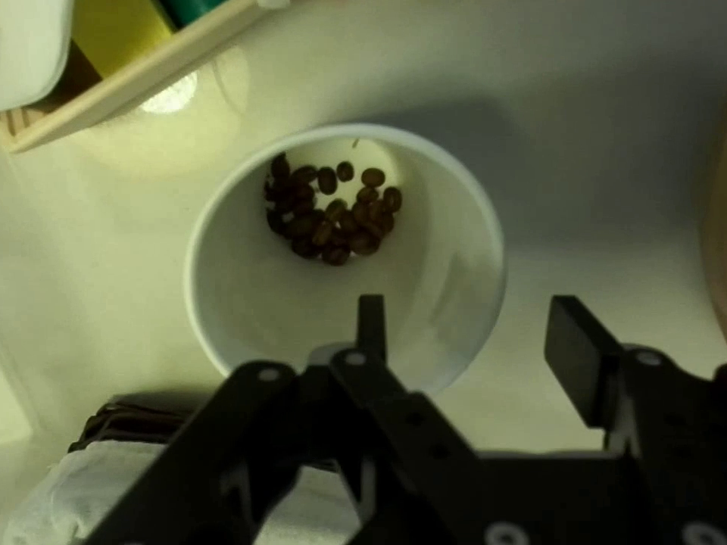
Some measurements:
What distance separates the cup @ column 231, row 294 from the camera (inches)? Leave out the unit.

7.2

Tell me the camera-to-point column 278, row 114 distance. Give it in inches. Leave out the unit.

9.5

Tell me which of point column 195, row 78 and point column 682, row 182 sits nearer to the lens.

point column 195, row 78

